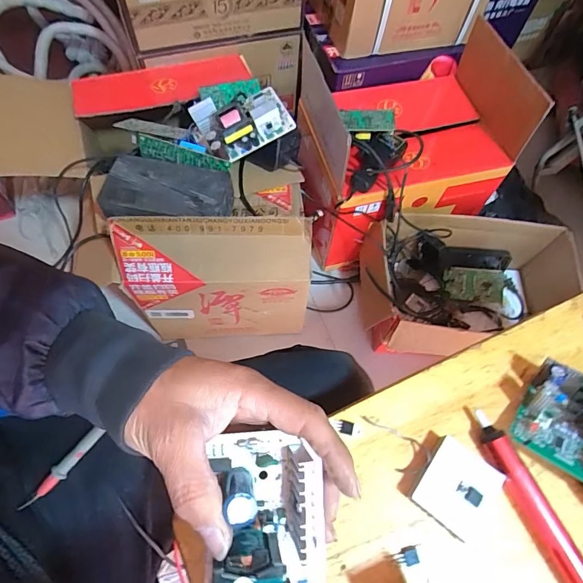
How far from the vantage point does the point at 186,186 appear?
639 mm

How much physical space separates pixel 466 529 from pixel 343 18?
908mm

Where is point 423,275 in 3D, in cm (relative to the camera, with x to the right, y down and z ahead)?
(32.1, -3.9, 97.7)

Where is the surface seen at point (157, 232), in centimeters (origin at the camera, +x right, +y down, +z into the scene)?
(-20.4, -9.0, 61.4)

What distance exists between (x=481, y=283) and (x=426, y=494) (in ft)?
2.435

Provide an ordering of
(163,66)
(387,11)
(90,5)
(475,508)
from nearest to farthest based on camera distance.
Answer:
(475,508), (387,11), (163,66), (90,5)

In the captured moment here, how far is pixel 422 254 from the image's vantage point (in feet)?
3.077

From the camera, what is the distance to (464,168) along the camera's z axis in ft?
2.649

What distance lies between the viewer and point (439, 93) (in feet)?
3.046

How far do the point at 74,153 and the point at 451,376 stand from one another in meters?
0.752

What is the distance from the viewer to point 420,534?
28.4 cm

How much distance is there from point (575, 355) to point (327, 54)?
785 millimetres

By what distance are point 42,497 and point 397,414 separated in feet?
1.035

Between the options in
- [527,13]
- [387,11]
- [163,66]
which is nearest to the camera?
[387,11]

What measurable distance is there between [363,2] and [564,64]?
0.710m

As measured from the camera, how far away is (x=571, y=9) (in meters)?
1.222

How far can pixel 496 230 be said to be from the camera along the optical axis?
87.3 cm

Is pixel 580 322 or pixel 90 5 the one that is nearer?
pixel 580 322

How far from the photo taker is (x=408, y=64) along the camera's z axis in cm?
88.7

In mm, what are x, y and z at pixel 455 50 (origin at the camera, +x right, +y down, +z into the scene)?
(370, -543, 911)

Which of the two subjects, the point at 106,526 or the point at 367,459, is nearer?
the point at 367,459

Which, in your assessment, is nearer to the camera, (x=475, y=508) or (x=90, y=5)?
(x=475, y=508)

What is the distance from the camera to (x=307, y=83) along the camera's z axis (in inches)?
31.40
